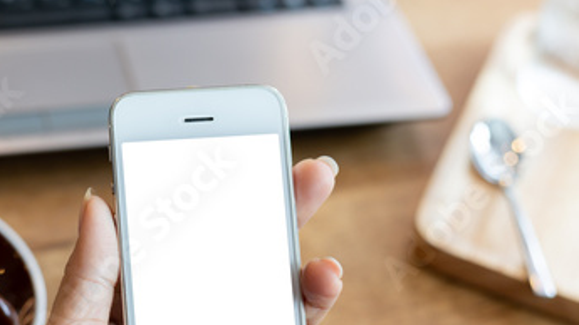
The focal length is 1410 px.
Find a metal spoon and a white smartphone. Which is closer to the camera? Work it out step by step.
Metal spoon: at (504, 175), depth: about 65.3 cm
White smartphone: at (212, 277), depth: about 53.1 cm
Comparison: 53.1 < 65.3
Closer: white smartphone
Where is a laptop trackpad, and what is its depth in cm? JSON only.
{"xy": [29, 89], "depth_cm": 66.9}
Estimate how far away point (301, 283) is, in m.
0.53
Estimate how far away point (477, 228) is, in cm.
63.7
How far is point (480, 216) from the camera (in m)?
0.64
